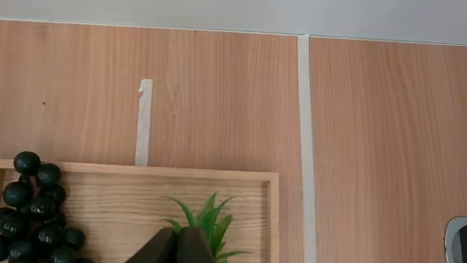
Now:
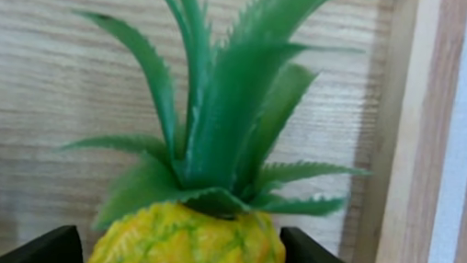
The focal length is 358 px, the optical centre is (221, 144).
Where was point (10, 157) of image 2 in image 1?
[124, 261]
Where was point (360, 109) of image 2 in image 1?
[260, 227]
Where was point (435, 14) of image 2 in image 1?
[277, 190]
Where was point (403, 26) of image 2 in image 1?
[269, 194]
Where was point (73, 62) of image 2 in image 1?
[146, 222]
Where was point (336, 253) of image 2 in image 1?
out of view
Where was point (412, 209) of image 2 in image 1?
out of view
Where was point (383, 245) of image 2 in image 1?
out of view
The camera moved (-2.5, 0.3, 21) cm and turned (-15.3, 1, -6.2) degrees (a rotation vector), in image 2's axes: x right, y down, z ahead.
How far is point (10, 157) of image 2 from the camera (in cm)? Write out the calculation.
Match in image 1: (124, 261)
Lens distortion: small
Corrected for the turn = (124, 261) rotated by (15.3, -1, 6.2) degrees = (115, 151)
Disparity in x = 115 − 10 = 105 px
Pixels from centre = 115 − 221 = -106 px
Depth = (focal length × move right − pixels from centre × move ahead) / disparity = (358 × (-2.5) − (-106) × 21) / 105 = (-895 − (-2226)) / 105 = 1331 / 105 = 12.7 cm
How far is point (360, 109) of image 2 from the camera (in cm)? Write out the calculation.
Match in image 1: (260, 227)
Lens distortion: small
Corrected for the turn = (260, 227) rotated by (15.3, -1, 6.2) degrees = (249, 133)
Disparity in x = 249 − 360 = -111 px
Pixels from centre = 249 − 221 = 28 px
Depth = (focal length × move right − pixels from centre × move ahead) / disparity = (358 × (-2.5) − 28 × 21) / (-111) = (-895 − 588) / (-111) = -1483 / (-111) = 13.4 cm
